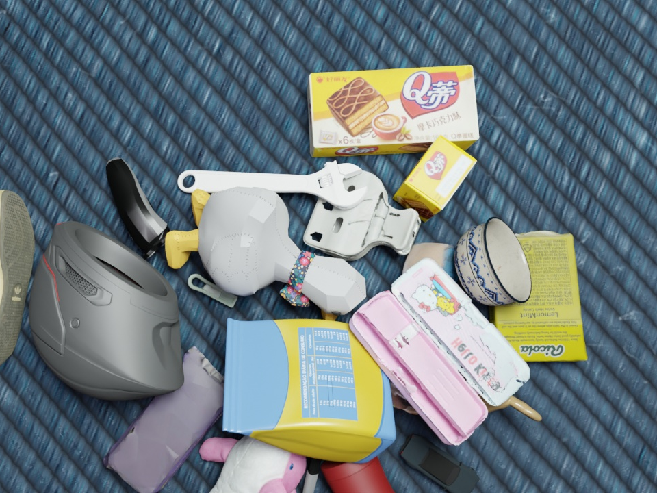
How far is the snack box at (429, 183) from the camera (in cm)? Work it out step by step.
Opposite edges: (453, 142), (405, 208)
Actual span ≈ 11.1 cm
Span in the image = √((453 − 405)² + (208 − 142)²) = 82 px
Focal length ≈ 630 px
Depth = focal length × actual span ÷ span in the image = 630 × 11.1 ÷ 82 = 85.3 cm
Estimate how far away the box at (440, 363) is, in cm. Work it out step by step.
Opposite edges: (398, 277), (506, 405)
Actual span ≈ 21.3 cm
Span in the image = √((506 − 398)² + (405 − 277)²) = 167 px
Depth = focal length × actual span ÷ span in the image = 630 × 21.3 ÷ 167 = 80.4 cm
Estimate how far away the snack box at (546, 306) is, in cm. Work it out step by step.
Opposite edges: (538, 231), (538, 361)
Actual span ≈ 18.1 cm
Span in the image = 361 − 231 = 130 px
Depth = focal length × actual span ÷ span in the image = 630 × 18.1 ÷ 130 = 87.7 cm
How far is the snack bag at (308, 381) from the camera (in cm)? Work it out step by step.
Opposite edges: (223, 393), (391, 393)
Actual span ≈ 21.0 cm
Span in the image = 391 − 223 = 168 px
Depth = focal length × actual span ÷ span in the image = 630 × 21.0 ÷ 168 = 78.8 cm
